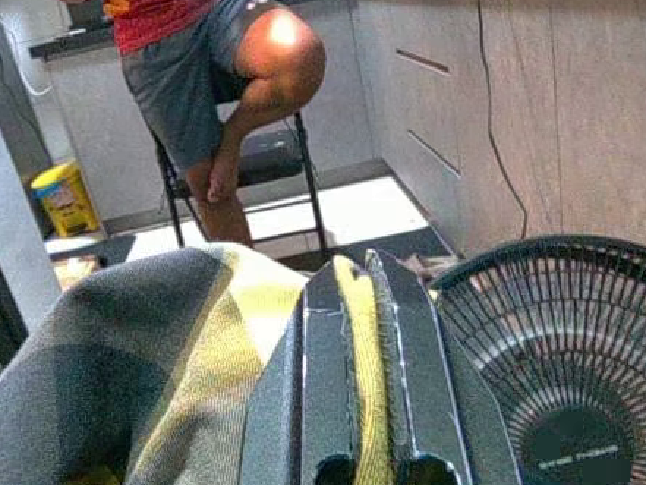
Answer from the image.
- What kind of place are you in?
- Indoors, in a room with cabinets
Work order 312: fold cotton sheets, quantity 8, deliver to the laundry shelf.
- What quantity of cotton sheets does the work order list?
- 8 sheets
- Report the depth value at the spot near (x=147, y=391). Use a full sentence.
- The estimated depth of the spot near (x=147, y=391) from the camera is 113 millimetres.
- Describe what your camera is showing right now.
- A gripper is holding grey and yellow fabric beside a black fan, while someone in shorts with one leg raised is by a dark folding chair in the background.
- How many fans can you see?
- There is one fan.
